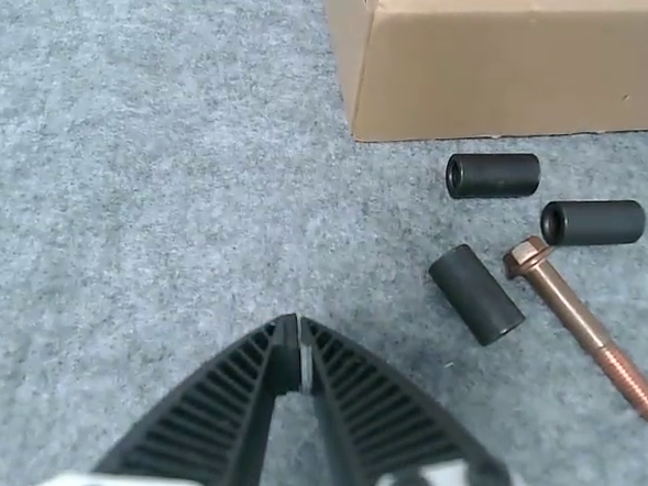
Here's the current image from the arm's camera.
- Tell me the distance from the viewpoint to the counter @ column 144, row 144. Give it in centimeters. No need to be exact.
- 21 cm
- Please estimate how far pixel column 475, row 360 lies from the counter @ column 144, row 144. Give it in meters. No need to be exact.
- 0.16 m
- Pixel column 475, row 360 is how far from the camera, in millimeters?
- 178 mm
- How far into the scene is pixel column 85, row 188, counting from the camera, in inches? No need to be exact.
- 8 in
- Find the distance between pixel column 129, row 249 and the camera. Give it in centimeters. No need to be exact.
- 19 cm
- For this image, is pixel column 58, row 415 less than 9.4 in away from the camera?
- Yes
